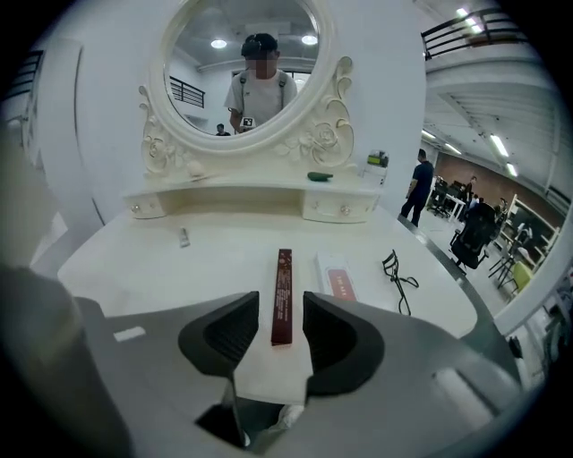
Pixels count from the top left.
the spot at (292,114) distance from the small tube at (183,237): 364 mm
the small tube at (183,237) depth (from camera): 234 mm
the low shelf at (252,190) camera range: 380 mm
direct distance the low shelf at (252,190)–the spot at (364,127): 371 mm
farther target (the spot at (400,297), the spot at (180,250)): the spot at (180,250)
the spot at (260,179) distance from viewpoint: 265 mm
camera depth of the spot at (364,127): 292 mm
